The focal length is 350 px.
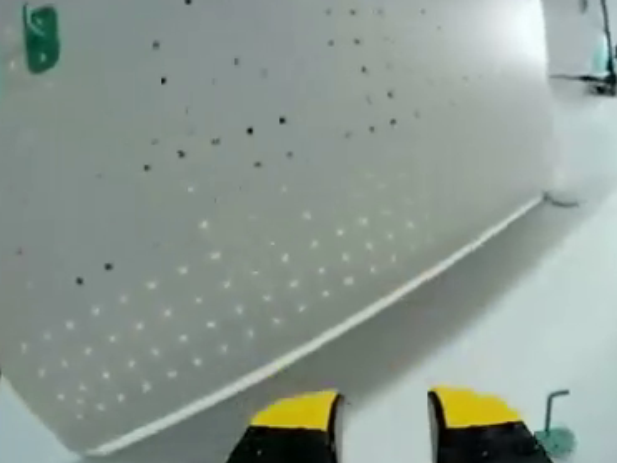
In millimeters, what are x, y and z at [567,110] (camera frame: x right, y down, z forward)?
(944, -460, 997)

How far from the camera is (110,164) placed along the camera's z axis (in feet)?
0.664

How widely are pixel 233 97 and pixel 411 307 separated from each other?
254 mm

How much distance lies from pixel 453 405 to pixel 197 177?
20.8 centimetres

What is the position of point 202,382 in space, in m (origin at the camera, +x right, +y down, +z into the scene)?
(-0.096, 0.127, 0.276)

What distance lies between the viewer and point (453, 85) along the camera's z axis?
0.314 meters

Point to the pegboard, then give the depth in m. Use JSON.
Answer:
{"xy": [241, 152], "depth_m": 0.244}

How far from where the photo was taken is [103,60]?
0.180m

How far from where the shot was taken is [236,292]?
0.271m

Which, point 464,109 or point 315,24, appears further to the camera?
point 464,109

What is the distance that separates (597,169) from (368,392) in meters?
0.619

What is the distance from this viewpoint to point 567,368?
20.5 cm

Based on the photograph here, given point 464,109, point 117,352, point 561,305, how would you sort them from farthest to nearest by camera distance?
point 464,109 > point 561,305 > point 117,352

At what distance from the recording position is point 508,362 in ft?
0.776

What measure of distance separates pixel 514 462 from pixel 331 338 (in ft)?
0.898

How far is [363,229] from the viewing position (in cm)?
31.2

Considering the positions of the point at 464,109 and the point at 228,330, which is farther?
the point at 464,109

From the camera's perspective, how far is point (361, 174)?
295 mm
